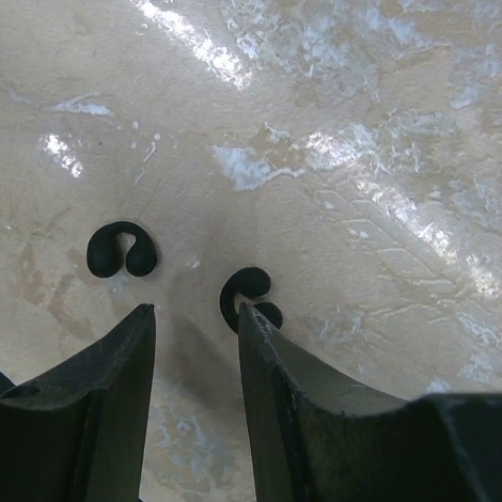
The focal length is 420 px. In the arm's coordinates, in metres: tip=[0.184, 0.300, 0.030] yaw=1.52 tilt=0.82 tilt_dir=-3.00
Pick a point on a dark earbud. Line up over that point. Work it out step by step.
Dark earbud: at (104, 253)
Where the gripper would land: (206, 304)
Offset right in the picture: about -0.037 m
Offset up in the picture: about 0.020 m
Picture right, in the arm's axes = (cos(yaw), sin(yaw)) = (cos(1.52), sin(1.52)) = (0.051, 0.999)
Picture up, in the arm's axes = (-sin(yaw), cos(yaw)) = (-0.999, 0.051)
Move = offset right * picture right + offset up * picture up = -0.037 * (0.051, 0.999) + 0.020 * (-0.999, 0.051) = (-0.022, -0.036) m
Target = tip + move = (0.184, 0.300) + (-0.022, -0.036) = (0.162, 0.264) m
Distance to move = sqrt((-0.022)^2 + (-0.036)^2) = 0.042 m
Lined up already (within 0.02 m)? 0.042 >= 0.02, so no
